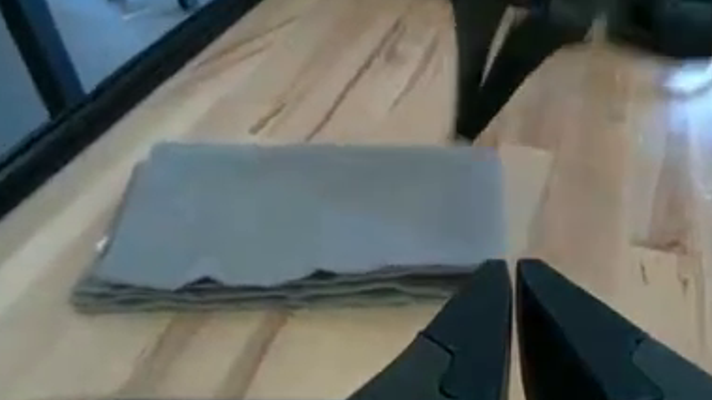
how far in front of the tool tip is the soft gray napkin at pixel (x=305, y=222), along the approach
24.7 centimetres
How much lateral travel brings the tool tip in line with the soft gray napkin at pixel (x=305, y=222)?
left: 9.8 centimetres
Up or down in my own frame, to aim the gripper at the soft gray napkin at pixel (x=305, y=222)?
down
